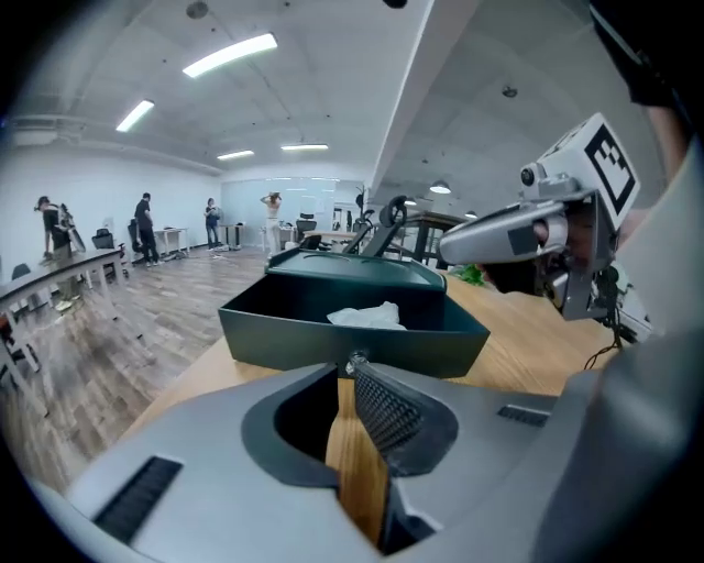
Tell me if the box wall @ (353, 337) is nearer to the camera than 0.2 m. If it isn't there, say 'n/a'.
yes
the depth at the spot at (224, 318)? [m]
0.134
